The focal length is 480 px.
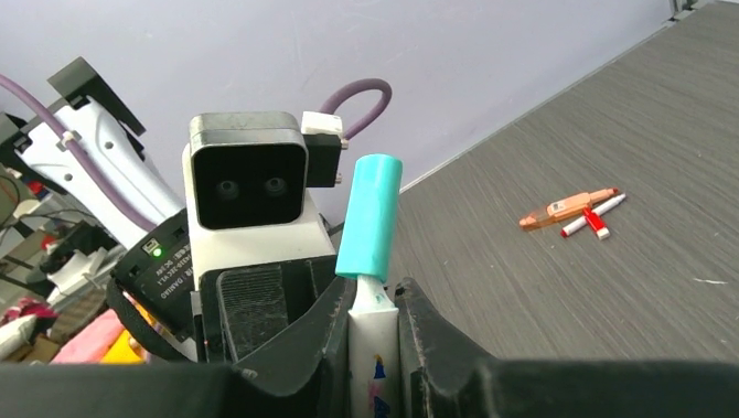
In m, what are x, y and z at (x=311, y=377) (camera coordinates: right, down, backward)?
(-0.008, 0.025, -0.068)

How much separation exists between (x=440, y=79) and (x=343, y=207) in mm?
289

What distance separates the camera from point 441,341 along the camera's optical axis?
0.292 feet

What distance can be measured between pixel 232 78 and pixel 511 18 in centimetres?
45.9

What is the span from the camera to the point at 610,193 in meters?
0.53

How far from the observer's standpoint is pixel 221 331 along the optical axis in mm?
169

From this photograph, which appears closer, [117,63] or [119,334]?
[117,63]

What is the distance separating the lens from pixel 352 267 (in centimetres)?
12.3

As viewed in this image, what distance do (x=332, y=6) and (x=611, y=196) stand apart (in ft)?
1.59

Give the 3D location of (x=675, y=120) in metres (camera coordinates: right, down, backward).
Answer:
(0.373, -0.107, -0.570)

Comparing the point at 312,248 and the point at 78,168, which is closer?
the point at 312,248

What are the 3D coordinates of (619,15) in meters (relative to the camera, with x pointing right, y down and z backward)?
(0.421, -0.324, -0.798)

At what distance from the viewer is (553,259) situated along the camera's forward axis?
517 millimetres

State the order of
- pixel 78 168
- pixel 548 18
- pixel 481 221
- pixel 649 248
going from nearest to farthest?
pixel 78 168 < pixel 649 248 < pixel 481 221 < pixel 548 18

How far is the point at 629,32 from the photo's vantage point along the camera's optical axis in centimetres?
81.3

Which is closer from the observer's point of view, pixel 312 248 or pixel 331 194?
pixel 312 248

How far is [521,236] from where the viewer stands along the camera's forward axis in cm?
57.2

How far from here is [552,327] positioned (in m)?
0.46

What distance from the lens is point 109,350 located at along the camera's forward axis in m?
0.84

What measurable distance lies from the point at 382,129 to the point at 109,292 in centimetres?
65.0

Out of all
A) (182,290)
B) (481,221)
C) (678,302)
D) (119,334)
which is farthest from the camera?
(119,334)

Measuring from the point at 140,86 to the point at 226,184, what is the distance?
67.8 centimetres

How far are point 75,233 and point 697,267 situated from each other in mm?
1490
